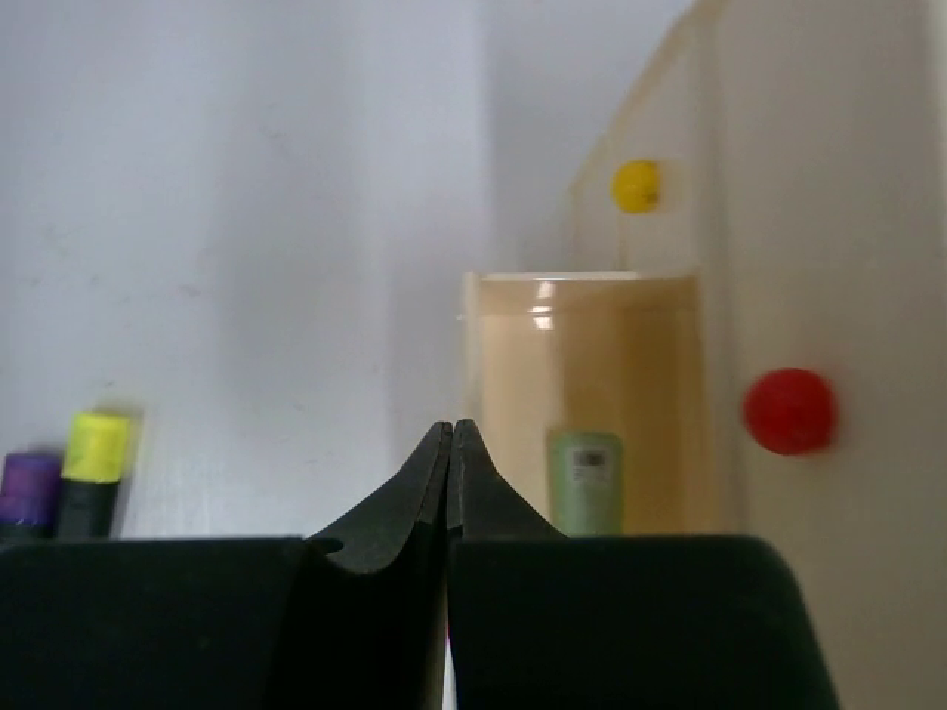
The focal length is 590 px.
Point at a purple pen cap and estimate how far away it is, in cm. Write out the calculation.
Pixel: (31, 474)
Opposite edges: (28, 497), (34, 453)
Size in the image = sqrt((34 - 28)^2 + (497 - 453)^2) = 44 px
Real size: about 2.2 cm
Depth = focal length * real size / size in the image = 590 * 2.2 / 44 = 29.5 cm
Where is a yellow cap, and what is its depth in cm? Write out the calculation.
Pixel: (96, 450)
Opposite edges: (91, 482), (103, 413)
Size in the image = sqrt((103 - 91)^2 + (482 - 413)^2) = 70 px
Real size: about 3.4 cm
Depth = focal length * real size / size in the image = 590 * 3.4 / 70 = 28.7 cm
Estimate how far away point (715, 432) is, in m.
0.164
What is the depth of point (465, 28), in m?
0.329
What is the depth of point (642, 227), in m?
0.217
